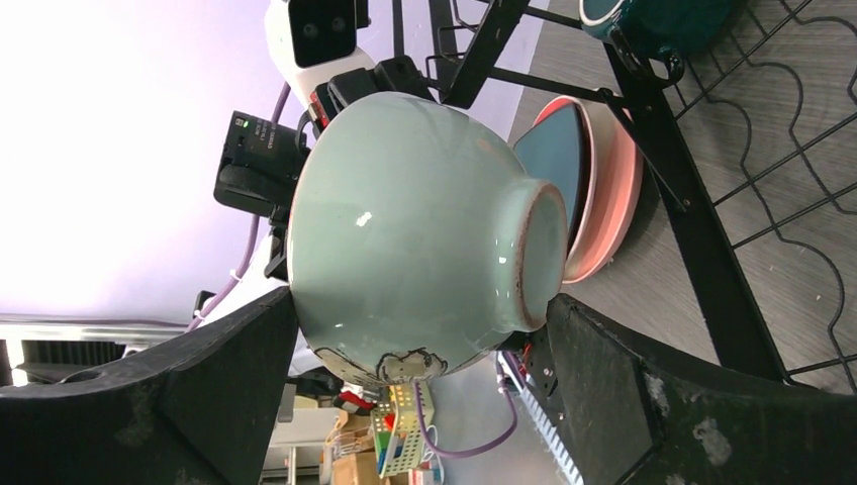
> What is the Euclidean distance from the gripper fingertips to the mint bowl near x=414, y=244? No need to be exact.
3 centimetres
